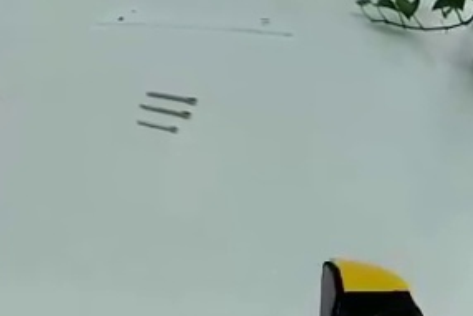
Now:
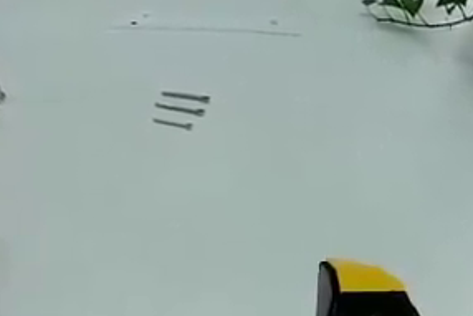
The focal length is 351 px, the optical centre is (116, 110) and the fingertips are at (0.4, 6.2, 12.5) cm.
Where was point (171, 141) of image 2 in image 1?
[158, 143]
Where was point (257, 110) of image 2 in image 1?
[246, 112]
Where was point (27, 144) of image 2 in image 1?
[9, 144]
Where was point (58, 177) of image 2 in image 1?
[41, 180]
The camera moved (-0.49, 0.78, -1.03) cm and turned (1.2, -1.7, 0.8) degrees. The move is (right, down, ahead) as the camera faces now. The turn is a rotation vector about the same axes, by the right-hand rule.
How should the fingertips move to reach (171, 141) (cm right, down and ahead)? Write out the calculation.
Same point in image 1: (158, 143)
Lens distortion: small
Without the rotation = (158, 143) rotated by (-1.2, 1.7, -0.8) degrees = (169, 150)
Shift in y = 150 - 141 = 9 px, too small to triangulate
Depth by eye ≈ 31.6 cm
Right of the camera = (x - centre x) · depth / focal length = (171 - 116) · 31.6 / 351 = 5.0 cm
Down from the camera = (y - centre y) · depth / focal length = (141 - 110) · 31.6 / 351 = 2.8 cm
Offset = (right, down, depth) - fingertips = (5.0, 2.8, 31.6) - (0.4, 6.2, 12.5) = (4.6, -3.4, 19.1) cm
Between the fingers? no
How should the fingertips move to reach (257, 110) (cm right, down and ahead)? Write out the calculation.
Same point in image 1: (246, 112)
Lens distortion: small
Without the rotation = (246, 112) rotated by (-1.2, 1.7, -0.8) degrees = (258, 118)
Shift in y = 118 - 110 = 8 px, too small to triangulate
Depth by eye ≈ 33.2 cm
Right of the camera ≈ 14.1 cm
Down from the camera ≈ 0.0 cm
Offset = (right, down, depth) - fingertips = (14.1, 0.0, 33.2) - (0.4, 6.2, 12.5) = (13.7, -6.2, 20.7) cm
Between the fingers? no
